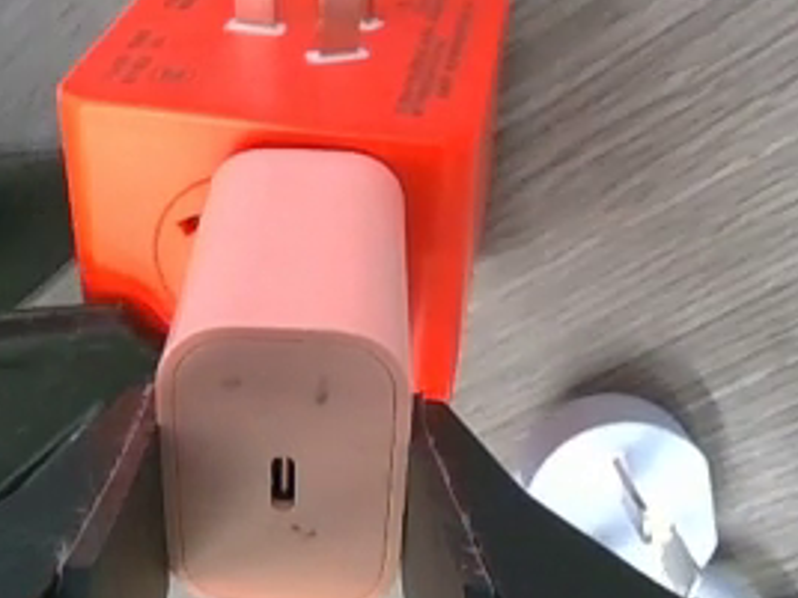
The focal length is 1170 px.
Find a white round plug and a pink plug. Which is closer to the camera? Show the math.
White round plug: at (635, 495), depth ≈ 20.5 cm
Pink plug: at (287, 397), depth ≈ 12.7 cm
Depths: 12.7 < 20.5
Closer to the camera: pink plug
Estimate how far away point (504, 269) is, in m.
0.230
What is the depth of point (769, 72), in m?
0.198
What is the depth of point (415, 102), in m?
0.159
